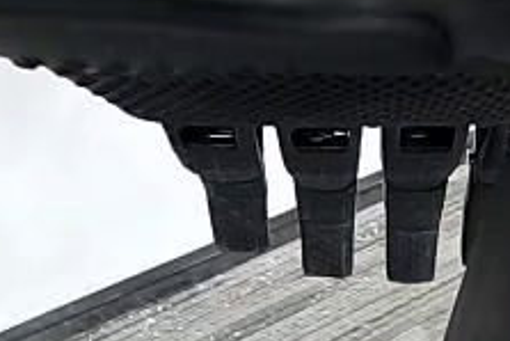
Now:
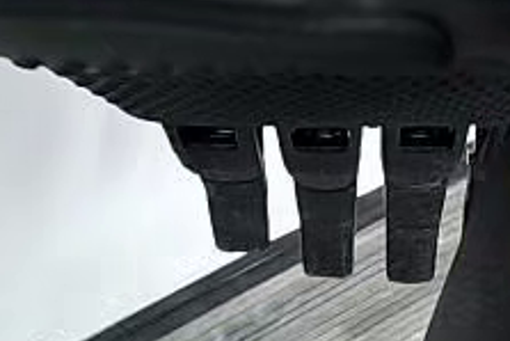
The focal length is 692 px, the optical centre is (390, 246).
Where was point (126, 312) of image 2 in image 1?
hidden
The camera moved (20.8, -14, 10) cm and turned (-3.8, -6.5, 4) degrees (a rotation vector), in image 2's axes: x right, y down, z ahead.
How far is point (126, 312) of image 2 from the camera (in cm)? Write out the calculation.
Same point in image 1: hidden, so can't triangulate
Depth ≈ 52.2 cm
